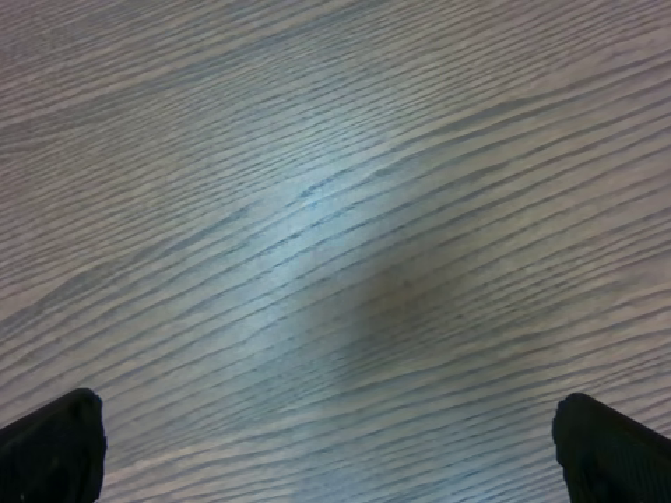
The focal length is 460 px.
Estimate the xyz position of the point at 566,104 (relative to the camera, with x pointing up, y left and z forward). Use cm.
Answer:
(8.3, -13.0, 25.2)

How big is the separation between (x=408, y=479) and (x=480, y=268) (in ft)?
0.430

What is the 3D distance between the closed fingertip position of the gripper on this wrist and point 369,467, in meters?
0.197

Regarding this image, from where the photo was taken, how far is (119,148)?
0.268 metres

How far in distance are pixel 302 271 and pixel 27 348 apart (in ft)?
0.578

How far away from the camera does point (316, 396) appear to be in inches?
10.53

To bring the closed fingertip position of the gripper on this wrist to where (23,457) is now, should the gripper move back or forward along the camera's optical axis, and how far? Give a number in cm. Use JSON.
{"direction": "back", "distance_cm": 2.4}

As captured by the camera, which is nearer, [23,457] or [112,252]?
[23,457]

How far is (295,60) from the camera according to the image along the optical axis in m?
0.260

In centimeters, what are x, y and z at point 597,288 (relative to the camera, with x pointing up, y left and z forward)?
(-2.1, -14.9, 25.5)

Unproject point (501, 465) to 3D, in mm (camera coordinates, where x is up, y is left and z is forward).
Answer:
(-126, -97, 263)

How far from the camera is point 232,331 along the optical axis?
26.9 cm

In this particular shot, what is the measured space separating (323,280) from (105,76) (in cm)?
17.6

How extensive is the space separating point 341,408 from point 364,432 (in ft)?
0.063

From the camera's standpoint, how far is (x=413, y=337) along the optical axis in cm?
26.3

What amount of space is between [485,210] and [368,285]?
0.261 feet

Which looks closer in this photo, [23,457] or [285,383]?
[23,457]

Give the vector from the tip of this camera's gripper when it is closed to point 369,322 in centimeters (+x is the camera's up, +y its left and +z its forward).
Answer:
(-0.7, -1.9, 16.9)

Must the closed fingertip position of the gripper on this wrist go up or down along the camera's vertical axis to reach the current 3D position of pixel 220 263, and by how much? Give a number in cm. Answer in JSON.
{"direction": "up", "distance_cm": 2.7}

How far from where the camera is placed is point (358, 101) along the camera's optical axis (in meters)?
0.258

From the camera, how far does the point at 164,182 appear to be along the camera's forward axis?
26.7cm

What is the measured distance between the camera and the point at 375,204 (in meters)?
0.260

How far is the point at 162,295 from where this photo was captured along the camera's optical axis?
27.0cm

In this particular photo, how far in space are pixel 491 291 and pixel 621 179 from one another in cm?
9.6
